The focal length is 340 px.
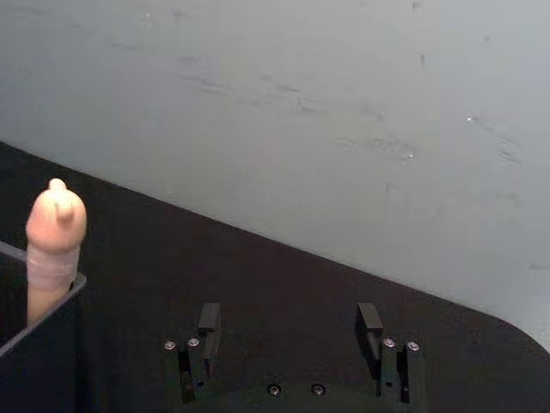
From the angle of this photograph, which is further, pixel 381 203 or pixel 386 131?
pixel 381 203

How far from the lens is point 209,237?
393mm

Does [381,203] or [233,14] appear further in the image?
[381,203]

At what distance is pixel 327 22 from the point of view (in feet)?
1.058

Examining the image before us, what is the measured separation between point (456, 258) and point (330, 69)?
260 mm

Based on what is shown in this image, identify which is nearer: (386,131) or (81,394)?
(81,394)

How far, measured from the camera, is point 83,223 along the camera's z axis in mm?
116

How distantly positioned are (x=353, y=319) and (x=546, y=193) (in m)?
0.238

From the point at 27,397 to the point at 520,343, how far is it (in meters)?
0.451

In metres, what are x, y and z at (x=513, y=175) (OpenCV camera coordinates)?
(0.247, -0.033, 0.344)

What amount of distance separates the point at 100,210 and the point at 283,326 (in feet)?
0.794

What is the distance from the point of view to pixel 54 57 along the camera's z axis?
1.299ft

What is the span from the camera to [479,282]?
40.1cm

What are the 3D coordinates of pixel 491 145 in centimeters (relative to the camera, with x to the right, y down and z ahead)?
(21.9, -6.1, 33.7)

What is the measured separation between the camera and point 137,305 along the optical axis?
0.943ft

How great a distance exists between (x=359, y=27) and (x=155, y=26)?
21.3 cm

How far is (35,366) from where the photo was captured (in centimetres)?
12.2

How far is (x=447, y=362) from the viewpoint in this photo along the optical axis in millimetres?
325

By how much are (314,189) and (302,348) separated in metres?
0.176

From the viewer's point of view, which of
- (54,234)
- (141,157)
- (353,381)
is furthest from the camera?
(141,157)

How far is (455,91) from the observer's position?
324 millimetres

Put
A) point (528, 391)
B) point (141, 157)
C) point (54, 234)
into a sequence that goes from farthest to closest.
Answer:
point (141, 157)
point (528, 391)
point (54, 234)

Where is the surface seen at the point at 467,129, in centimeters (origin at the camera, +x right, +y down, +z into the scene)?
(19.4, -7.7, 33.5)
